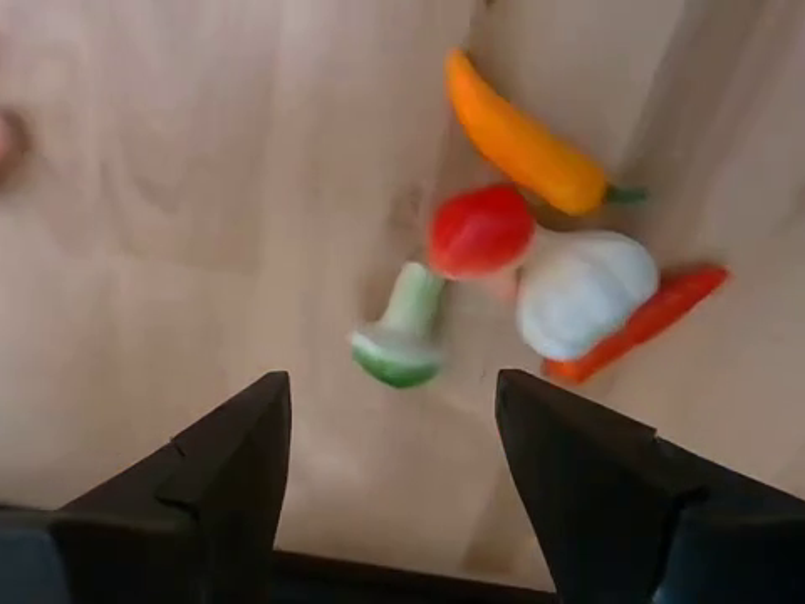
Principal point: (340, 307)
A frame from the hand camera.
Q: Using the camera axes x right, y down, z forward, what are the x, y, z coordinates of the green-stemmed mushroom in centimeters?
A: (1.8, 0.8, 15.3)
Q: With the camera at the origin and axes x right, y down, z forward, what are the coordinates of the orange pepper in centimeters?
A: (4.5, -3.8, 13.3)
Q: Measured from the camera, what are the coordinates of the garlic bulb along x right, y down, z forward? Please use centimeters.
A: (5.9, -0.4, 13.1)
